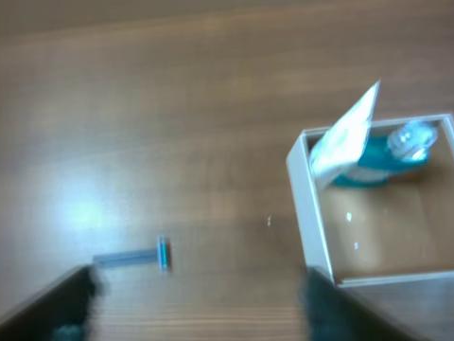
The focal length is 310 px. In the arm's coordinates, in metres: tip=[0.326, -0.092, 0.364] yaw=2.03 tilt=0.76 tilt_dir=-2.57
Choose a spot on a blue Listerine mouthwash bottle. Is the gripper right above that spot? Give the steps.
Blue Listerine mouthwash bottle: pixel (396, 152)
Going straight down, the gripper lands at: (225, 269)
Error right in the picture: about 0.188 m
Error up in the picture: about 0.122 m
Picture right, in the arm's axes = (cos(yaw), sin(yaw)) = (cos(2.03), sin(2.03)) = (-0.443, 0.896)
Picture up, in the arm's axes = (-sin(yaw), cos(yaw)) = (-0.896, -0.443)
Move = error right * picture right + error up * picture up = 0.188 * (-0.443, 0.896) + 0.122 * (-0.896, -0.443) = (-0.193, 0.114) m
Target = tip + move = (0.326, -0.092) + (-0.193, 0.114) = (0.133, 0.022) m
Distance to move = sqrt((-0.193)^2 + 0.114^2) = 0.224 m
Lined up (within 0.02 m)? 0.224 >= 0.02, so no
